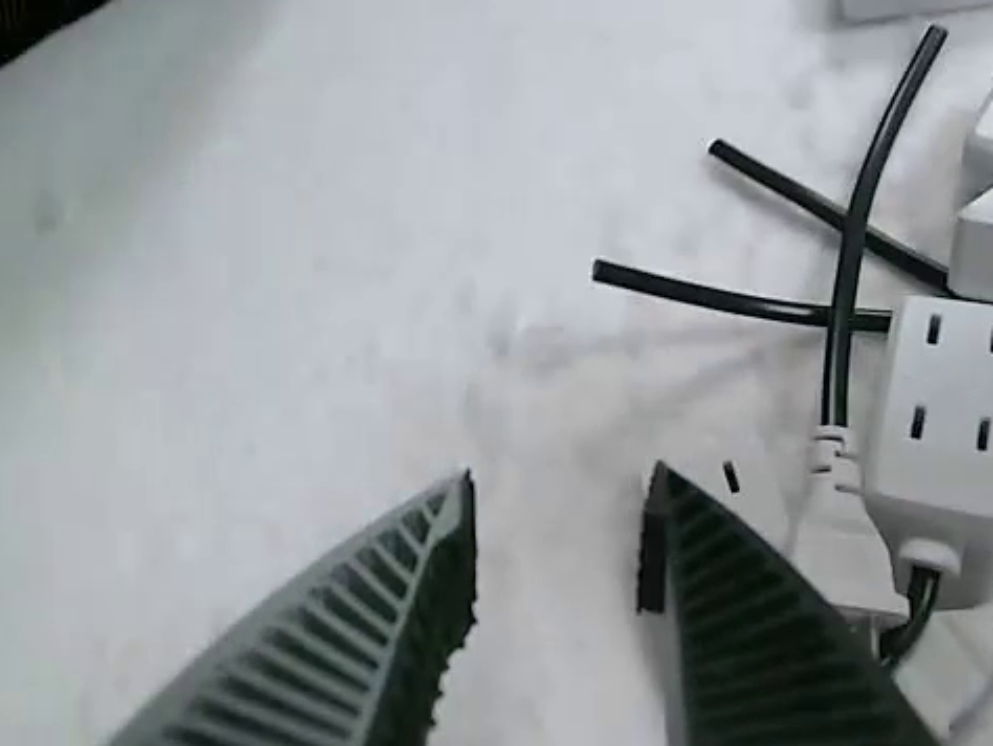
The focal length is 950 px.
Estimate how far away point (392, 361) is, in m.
0.24
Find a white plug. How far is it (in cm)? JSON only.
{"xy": [956, 415], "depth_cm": 17.2}
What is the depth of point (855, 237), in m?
0.20
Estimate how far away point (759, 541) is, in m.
0.12
